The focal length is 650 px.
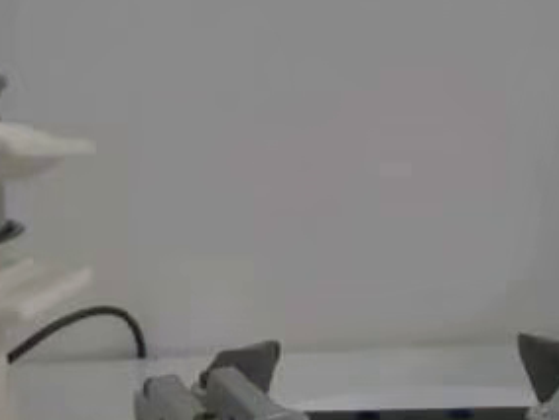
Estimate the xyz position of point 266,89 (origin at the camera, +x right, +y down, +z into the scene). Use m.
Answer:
(-0.009, -0.107, 0.590)

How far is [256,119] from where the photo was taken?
594mm

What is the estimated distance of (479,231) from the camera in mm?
610

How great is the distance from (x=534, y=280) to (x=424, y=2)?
0.948ft

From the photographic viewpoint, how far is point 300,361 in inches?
22.78

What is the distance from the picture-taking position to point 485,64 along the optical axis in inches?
23.22

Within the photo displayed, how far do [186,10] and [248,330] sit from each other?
291 millimetres

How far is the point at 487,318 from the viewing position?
24.38 inches

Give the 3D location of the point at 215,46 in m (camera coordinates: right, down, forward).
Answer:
(-0.054, -0.143, 0.584)

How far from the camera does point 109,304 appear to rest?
61.7 centimetres

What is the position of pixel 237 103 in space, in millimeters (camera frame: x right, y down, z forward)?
(-35, -95, 592)

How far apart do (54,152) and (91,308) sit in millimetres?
360

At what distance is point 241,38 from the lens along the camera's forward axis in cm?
58.3

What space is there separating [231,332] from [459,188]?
0.25m

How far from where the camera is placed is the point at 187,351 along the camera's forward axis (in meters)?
0.62

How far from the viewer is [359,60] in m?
0.59

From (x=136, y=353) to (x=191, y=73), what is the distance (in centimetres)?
25.8

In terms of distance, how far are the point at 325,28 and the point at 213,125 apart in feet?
0.43
